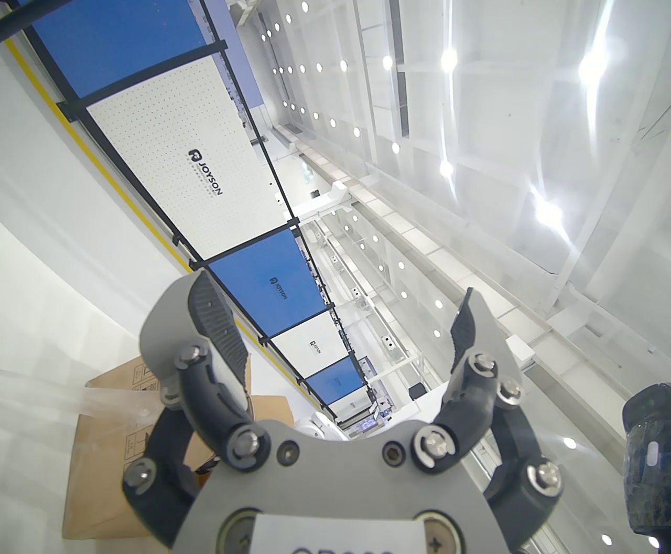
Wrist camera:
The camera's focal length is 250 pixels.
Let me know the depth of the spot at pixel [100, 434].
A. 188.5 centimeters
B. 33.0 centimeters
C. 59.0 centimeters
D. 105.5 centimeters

B

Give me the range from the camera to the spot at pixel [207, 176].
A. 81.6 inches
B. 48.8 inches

A

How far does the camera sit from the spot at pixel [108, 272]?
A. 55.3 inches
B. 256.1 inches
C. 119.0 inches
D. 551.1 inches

A

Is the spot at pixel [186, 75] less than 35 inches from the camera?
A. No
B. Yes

A

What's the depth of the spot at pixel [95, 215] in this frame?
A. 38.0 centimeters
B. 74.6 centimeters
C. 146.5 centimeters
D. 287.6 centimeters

C

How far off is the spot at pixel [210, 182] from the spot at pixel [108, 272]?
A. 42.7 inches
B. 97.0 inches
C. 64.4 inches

A

